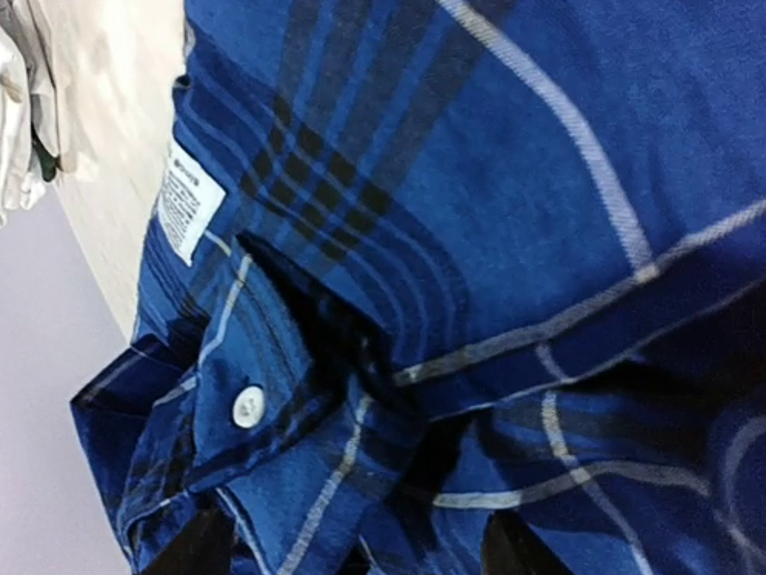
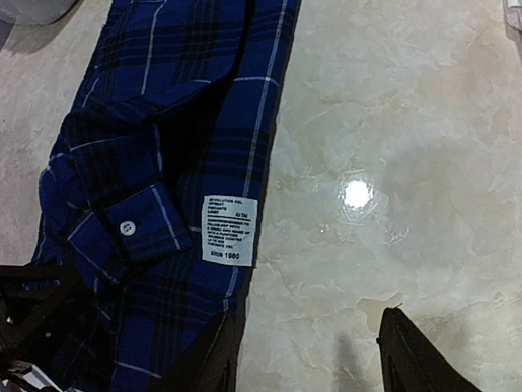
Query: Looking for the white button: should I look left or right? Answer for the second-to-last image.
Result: Left.
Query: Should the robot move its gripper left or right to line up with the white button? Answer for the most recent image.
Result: Left.
